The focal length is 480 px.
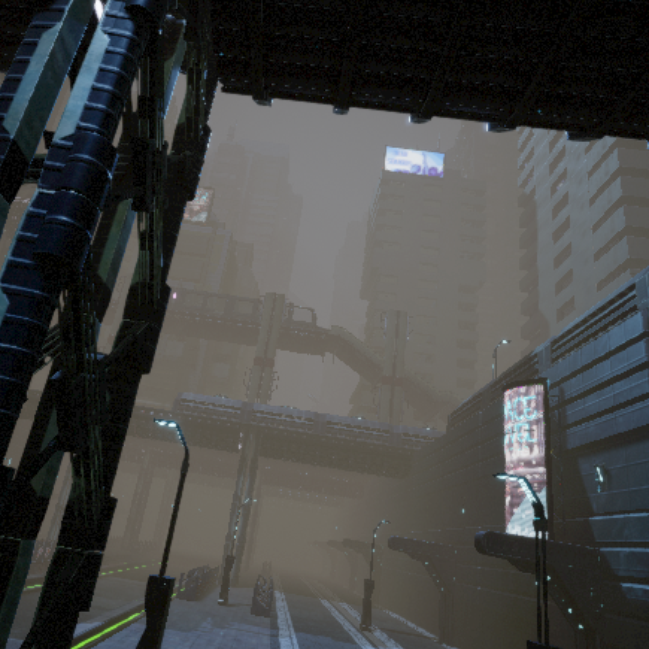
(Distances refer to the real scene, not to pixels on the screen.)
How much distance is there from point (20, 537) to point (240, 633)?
51.2ft

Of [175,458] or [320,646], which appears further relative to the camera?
[175,458]

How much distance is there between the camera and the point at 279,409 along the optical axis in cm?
3839

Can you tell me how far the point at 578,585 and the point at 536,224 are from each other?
165ft

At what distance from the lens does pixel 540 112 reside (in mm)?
8030

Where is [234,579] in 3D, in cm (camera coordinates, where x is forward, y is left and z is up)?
(3294, 661, -1890)

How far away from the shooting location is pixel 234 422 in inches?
1459

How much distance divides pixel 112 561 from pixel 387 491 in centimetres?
2645

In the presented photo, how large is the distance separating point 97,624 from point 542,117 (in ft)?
65.4

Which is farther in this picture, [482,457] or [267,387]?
[267,387]

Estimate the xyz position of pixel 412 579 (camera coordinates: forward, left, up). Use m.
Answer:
(32.49, -6.03, -17.83)

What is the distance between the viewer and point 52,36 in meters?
4.84

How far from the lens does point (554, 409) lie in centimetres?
1979

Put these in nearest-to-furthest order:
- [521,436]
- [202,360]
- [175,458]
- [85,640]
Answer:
[85,640] < [521,436] < [175,458] < [202,360]

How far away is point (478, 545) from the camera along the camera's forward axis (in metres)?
15.2

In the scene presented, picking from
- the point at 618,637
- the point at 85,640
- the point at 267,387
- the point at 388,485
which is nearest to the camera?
the point at 618,637

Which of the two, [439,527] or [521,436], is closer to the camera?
[521,436]

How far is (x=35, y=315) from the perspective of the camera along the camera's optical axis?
3.59m

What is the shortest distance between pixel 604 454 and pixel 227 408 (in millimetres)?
27326

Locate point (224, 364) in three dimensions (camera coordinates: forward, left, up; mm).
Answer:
(68291, 14800, -6113)

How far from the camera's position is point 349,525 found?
6313 centimetres

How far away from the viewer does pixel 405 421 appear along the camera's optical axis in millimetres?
64019

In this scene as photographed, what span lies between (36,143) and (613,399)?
17.3 meters
